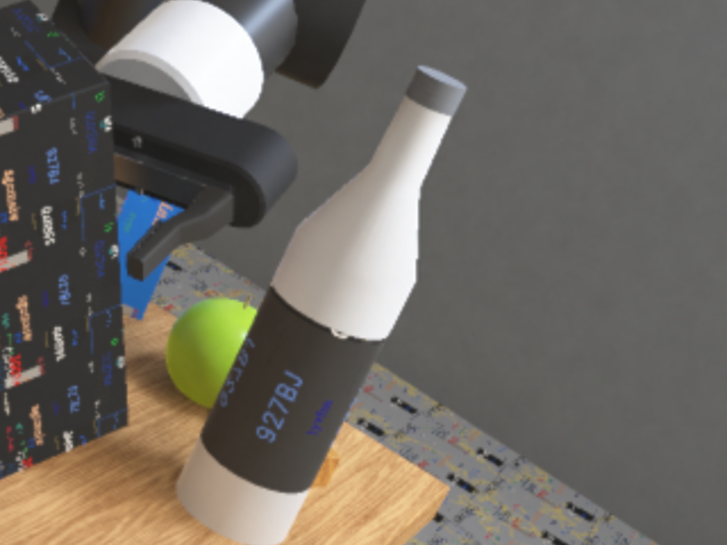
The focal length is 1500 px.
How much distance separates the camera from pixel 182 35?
68.1cm

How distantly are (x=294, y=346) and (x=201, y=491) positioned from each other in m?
0.114

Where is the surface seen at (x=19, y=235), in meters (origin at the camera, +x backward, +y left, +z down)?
(-0.563, 0.131, -0.014)

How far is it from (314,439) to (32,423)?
293mm

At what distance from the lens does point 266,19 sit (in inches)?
28.40

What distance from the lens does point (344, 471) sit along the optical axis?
1.078 metres

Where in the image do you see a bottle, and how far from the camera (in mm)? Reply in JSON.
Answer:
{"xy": [316, 334], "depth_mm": 872}

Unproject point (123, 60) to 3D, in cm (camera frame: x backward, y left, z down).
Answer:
(-67.3, 10.8, -9.7)

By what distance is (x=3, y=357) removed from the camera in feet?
1.958

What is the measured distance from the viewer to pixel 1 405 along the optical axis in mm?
613

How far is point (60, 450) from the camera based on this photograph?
65.2 centimetres

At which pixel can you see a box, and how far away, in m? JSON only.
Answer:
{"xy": [7, 230], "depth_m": 0.558}

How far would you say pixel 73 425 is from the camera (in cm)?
64.8

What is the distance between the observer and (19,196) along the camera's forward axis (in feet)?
1.809
